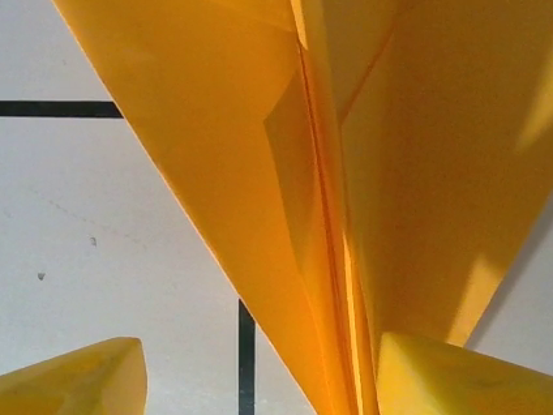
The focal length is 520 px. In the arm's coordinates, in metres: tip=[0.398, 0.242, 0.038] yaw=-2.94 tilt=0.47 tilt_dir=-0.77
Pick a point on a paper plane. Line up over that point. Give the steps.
Paper plane: pixel (209, 64)
Going straight down, the gripper lands at: (274, 336)
Gap right in the picture ≈ -0.010 m
Gap up in the picture ≈ 0.054 m
Picture right, in the arm's axes = (cos(yaw), sin(yaw)) = (cos(-2.94), sin(-2.94)) = (-0.980, -0.200)
Picture up, in the arm's axes = (-sin(yaw), cos(yaw)) = (0.200, -0.980)
Move = gap right * picture right + gap up * picture up = -0.010 * (-0.980, -0.200) + 0.054 * (0.200, -0.980) = (0.021, -0.051) m
Target = tip + move = (0.398, 0.242) + (0.021, -0.051) = (0.419, 0.191) m
Length of the move = sqrt(0.021^2 + (-0.051)^2) = 0.055 m
Lined up to begin with (within 0.02 m)? 0.055 >= 0.02, so no
